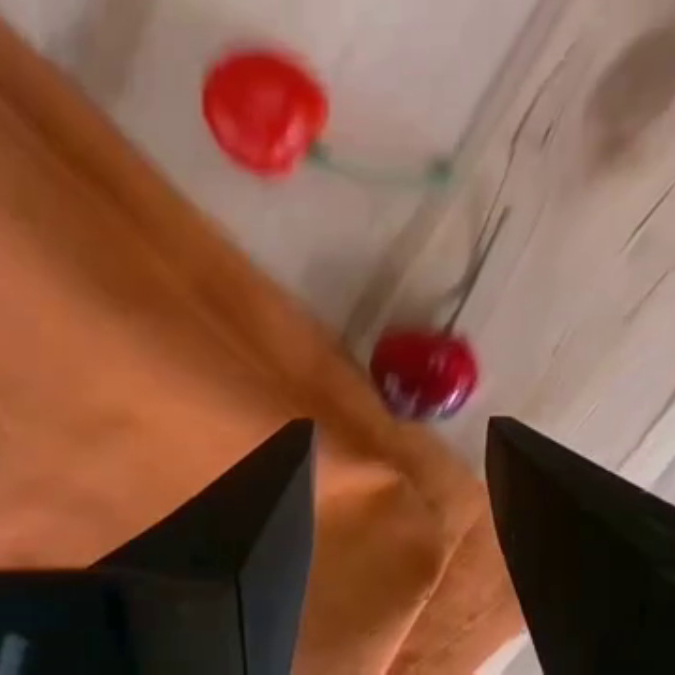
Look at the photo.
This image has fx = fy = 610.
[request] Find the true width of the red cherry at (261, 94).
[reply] 0.023 metres.
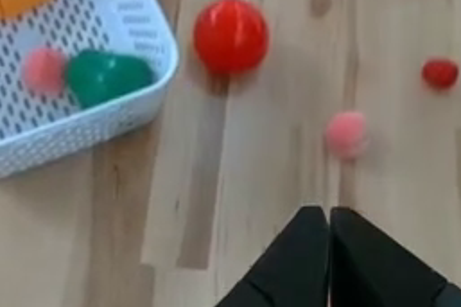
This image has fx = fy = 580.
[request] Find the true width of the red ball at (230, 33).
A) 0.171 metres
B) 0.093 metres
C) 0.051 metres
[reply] C)
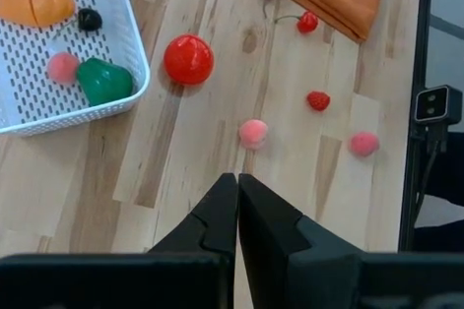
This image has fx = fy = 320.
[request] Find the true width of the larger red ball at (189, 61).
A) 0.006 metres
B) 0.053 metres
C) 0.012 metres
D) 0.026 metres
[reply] B)
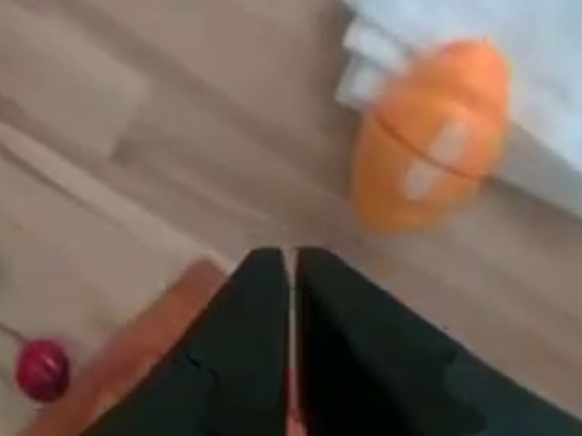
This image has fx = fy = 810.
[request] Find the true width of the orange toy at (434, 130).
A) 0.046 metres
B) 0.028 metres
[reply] A)
